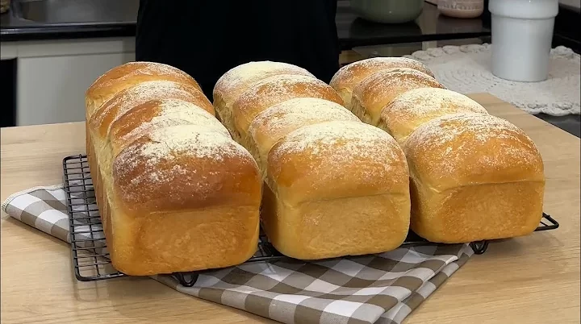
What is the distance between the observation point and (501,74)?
1.73m

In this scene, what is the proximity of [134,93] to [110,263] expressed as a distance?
26 cm

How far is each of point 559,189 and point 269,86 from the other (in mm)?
443

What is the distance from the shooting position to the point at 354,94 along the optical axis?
112cm

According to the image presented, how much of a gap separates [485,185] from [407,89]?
235mm

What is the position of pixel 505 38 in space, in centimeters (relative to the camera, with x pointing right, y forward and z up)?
(50, 170, 29)

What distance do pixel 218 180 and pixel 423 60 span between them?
1.22 m

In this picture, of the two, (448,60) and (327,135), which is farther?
(448,60)

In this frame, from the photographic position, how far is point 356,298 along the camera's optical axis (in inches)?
29.2

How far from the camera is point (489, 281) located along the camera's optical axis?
2.68 ft

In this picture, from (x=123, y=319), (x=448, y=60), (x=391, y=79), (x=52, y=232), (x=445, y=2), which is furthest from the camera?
(x=445, y=2)

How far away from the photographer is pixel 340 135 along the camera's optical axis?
817mm

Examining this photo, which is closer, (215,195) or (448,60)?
(215,195)

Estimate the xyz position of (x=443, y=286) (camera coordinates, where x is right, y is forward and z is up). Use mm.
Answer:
(169, 806, -138)

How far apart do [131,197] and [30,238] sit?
220 mm

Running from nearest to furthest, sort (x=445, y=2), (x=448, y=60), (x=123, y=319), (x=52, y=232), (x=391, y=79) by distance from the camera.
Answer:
(x=123, y=319) → (x=52, y=232) → (x=391, y=79) → (x=448, y=60) → (x=445, y=2)

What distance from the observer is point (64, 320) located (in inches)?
28.5

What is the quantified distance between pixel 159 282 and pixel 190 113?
21 centimetres

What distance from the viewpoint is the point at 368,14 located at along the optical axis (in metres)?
2.14

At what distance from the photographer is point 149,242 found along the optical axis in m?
0.75

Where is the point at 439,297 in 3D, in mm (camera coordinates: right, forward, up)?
(160, 785, -146)

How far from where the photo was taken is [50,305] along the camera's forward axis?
2.46 ft

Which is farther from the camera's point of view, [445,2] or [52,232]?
[445,2]
